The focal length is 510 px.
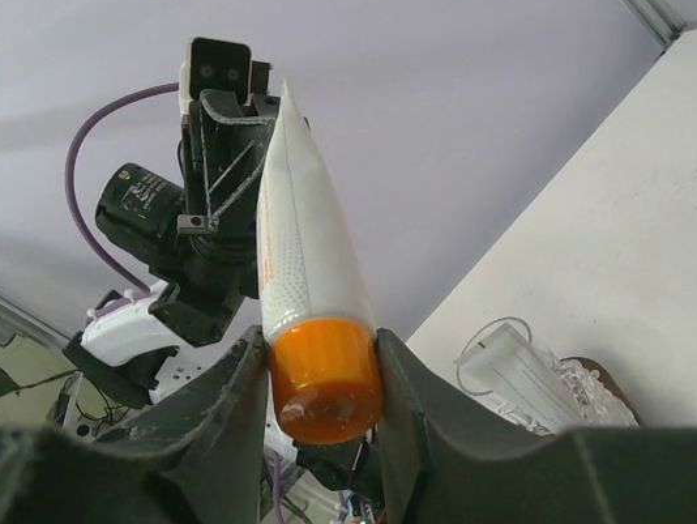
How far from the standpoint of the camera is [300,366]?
0.121 m

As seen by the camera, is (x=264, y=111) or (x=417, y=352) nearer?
(x=264, y=111)

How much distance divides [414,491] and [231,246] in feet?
0.870

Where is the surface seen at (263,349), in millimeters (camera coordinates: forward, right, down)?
(125, -21, 22)

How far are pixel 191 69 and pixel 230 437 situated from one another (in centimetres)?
31.7

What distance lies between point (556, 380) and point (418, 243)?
1.837ft

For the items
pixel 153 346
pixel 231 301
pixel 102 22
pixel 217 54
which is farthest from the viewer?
pixel 102 22

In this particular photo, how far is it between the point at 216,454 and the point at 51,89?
83.7cm

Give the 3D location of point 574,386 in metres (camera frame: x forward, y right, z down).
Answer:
(0.375, 0.166, 0.091)

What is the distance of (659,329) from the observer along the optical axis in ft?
1.585

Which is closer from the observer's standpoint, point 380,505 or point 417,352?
point 380,505

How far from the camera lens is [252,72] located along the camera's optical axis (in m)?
0.359

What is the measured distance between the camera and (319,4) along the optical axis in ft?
2.515

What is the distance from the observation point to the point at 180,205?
0.368 m

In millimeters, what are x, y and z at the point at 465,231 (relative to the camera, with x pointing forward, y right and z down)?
(907, 205, -52)

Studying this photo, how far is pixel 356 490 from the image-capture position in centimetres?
61.4

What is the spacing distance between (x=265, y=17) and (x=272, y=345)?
745mm

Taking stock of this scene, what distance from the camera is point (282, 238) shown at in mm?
150

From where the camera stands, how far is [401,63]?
809mm

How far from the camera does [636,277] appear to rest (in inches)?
21.54

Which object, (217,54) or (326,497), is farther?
(326,497)

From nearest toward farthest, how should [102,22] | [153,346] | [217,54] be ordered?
[217,54] → [153,346] → [102,22]

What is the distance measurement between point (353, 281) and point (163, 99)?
692 mm
